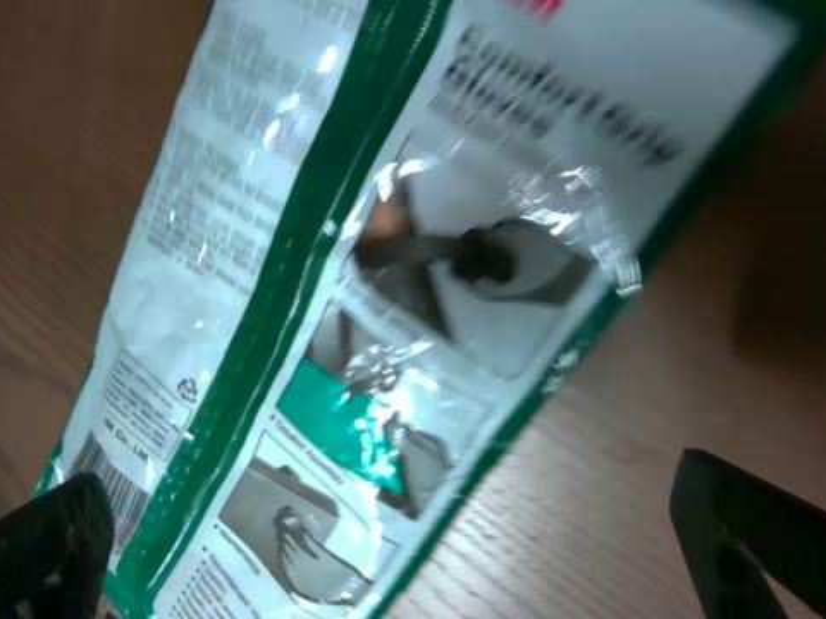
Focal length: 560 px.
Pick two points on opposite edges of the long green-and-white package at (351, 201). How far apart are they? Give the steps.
Real size ≈ 13.0 cm
Endpoints: (188, 74), (568, 370)
Size in pixels = √((568 − 188)² + (370 − 74)²) = 482 px
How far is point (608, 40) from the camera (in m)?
0.110
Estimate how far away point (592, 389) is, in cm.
13.5
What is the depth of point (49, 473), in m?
0.219
